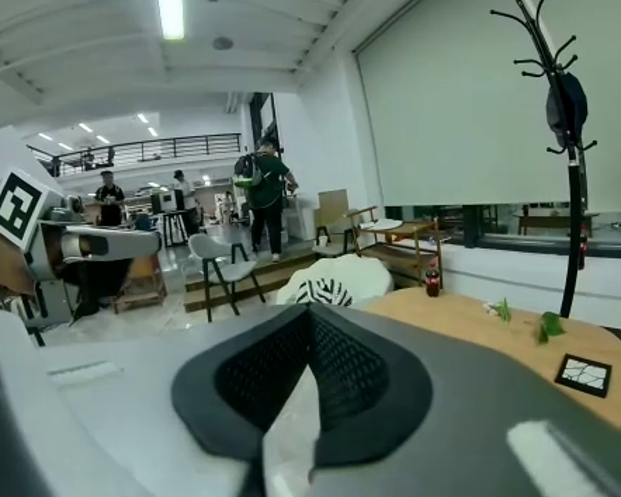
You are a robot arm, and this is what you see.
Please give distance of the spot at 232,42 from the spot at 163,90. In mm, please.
Approx. 1306 mm.
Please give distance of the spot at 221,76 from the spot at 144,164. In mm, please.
Approx. 3788 mm.
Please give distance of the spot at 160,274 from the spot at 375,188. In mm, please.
Approx. 2602 mm.
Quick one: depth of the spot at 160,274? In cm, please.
Approx. 226.0 cm.
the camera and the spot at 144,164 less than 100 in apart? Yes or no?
No.
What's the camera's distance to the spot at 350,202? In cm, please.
Approx. 232.3 cm.
